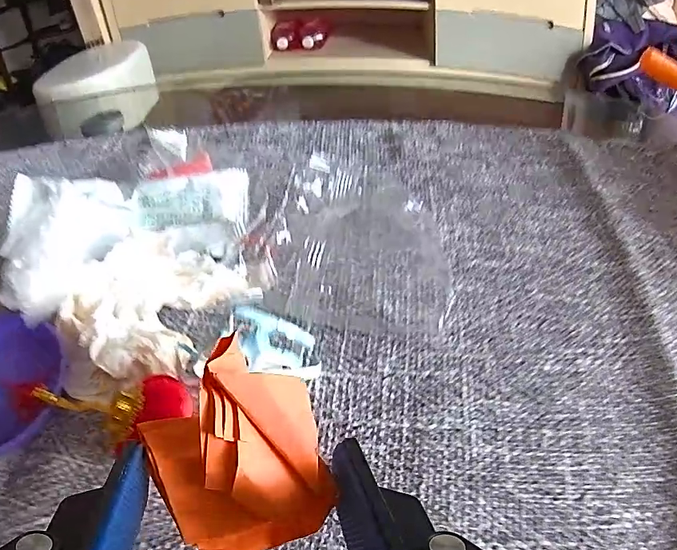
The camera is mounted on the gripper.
Operator: Depth to point 597,413, please. Give it in millimeters.
Robot: That's 176 mm.
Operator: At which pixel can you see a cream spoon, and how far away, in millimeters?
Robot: This photo doesn't show any cream spoon.
Operator: Judge whether the grey tablecloth @ 597,368 lies more than 300 mm away from the camera.
Robot: No
